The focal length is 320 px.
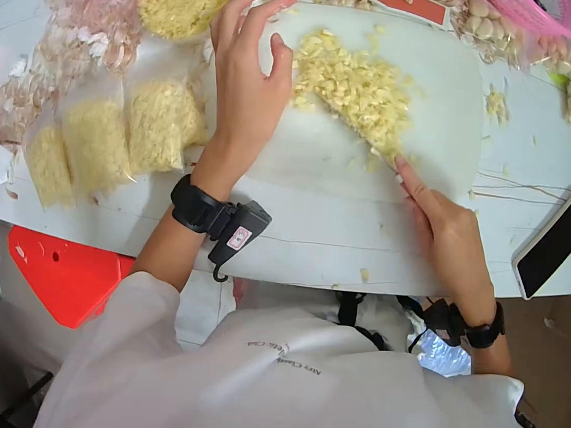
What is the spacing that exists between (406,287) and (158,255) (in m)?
0.277

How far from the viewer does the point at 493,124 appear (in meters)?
0.318

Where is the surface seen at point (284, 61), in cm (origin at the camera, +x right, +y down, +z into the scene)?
(0.0, -12.4, 23.8)

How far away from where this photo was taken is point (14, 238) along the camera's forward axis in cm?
57.3

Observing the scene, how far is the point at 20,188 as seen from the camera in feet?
1.087

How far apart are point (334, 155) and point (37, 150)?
335 millimetres

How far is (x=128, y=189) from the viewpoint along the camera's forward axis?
33.0 cm

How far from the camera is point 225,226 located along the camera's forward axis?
0.298 metres

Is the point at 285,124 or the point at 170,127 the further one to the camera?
the point at 285,124

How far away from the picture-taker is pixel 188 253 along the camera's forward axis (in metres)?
0.308

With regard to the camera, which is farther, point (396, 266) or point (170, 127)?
point (396, 266)

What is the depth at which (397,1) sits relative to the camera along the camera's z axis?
0.286 m

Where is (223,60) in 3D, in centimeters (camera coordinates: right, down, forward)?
(-4.8, -12.2, 22.6)

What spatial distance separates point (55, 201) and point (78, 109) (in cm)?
11.5

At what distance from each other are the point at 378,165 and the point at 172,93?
0.736ft

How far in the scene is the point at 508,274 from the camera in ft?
1.136

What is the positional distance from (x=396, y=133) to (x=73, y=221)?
0.403 metres

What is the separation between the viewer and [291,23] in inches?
11.67

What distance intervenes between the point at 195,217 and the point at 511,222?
38.4 centimetres

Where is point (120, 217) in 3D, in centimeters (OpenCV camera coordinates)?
(-19.6, 0.6, 34.0)
